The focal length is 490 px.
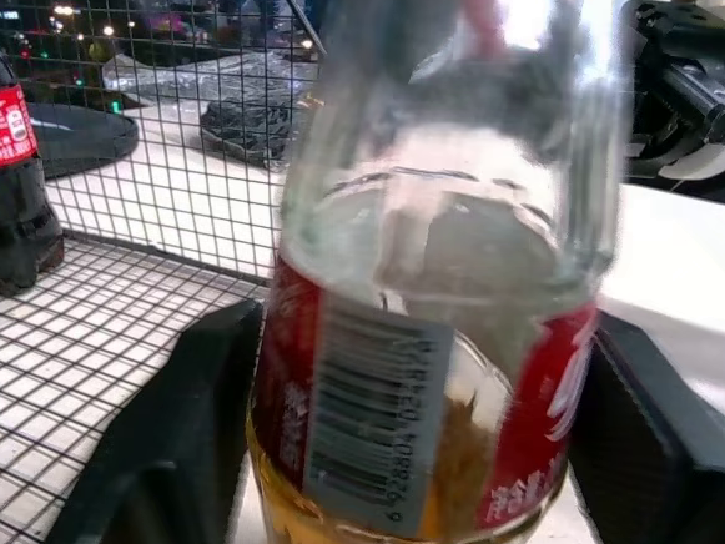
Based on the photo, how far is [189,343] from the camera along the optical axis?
74mm

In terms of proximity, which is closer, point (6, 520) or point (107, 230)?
point (6, 520)

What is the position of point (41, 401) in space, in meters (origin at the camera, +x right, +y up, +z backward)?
(-0.124, -0.050, -0.186)

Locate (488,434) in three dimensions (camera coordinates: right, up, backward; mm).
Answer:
(16, -21, -62)

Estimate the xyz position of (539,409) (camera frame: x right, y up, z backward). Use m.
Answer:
(0.023, -0.018, -0.065)

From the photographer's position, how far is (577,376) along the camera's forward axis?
6.8 cm

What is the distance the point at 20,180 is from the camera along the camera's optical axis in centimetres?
23.4

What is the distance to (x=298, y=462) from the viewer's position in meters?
0.065

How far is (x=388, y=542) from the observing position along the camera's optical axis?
0.207ft

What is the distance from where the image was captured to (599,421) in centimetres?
7.2

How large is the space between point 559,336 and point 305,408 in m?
0.034

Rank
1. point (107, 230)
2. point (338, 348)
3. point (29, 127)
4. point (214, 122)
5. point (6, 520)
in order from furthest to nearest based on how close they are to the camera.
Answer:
point (214, 122) → point (107, 230) → point (29, 127) → point (6, 520) → point (338, 348)

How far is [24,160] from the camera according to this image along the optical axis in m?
0.234

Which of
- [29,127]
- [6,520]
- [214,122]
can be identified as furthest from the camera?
[214,122]

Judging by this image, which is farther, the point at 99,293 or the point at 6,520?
the point at 99,293

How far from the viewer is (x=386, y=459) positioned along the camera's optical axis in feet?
0.200

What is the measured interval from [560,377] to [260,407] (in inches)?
1.68

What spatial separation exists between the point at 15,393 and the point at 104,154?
0.311 metres

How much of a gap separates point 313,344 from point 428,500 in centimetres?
2.5

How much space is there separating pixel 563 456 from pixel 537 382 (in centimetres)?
1.7

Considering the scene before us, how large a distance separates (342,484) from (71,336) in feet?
0.688

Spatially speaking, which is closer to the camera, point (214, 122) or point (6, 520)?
point (6, 520)

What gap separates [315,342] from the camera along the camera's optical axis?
0.062 metres
